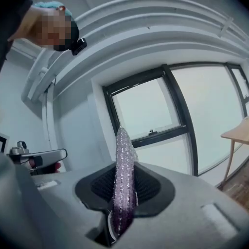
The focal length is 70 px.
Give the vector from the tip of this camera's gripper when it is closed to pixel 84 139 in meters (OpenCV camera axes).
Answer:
(-0.446, 0.112, 0.649)

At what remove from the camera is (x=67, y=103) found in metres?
0.83

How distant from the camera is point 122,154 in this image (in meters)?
0.09

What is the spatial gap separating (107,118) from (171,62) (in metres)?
1.14

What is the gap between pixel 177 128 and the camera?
0.76m

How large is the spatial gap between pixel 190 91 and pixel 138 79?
0.71 m

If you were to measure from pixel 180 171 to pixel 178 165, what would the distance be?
116mm

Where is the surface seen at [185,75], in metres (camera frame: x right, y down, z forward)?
(0.863, -0.696, 0.726)

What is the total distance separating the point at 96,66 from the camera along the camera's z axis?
71.4 centimetres

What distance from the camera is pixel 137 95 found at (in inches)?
36.88

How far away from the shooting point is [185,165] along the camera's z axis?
30.13 inches

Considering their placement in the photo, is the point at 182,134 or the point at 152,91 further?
the point at 152,91

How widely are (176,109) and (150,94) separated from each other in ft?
1.28

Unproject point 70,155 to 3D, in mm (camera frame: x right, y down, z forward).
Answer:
(-745, 421, 833)

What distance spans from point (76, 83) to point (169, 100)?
122.8cm

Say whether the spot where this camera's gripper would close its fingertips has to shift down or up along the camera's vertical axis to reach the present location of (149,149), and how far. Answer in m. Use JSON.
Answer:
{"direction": "down", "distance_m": 0.271}

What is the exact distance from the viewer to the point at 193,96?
0.71 m

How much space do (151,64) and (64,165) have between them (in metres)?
1.85

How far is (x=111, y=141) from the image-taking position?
772mm

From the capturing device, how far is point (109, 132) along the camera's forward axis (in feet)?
2.60

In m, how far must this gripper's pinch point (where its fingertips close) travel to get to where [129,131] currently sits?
0.89

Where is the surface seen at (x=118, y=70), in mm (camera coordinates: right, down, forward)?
(-74, -625, 730)

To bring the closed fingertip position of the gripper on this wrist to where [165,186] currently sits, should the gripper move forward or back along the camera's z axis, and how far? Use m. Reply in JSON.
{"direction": "back", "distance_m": 0.063}

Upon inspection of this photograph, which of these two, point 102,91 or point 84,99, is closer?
point 84,99

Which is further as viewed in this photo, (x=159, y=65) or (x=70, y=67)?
(x=159, y=65)
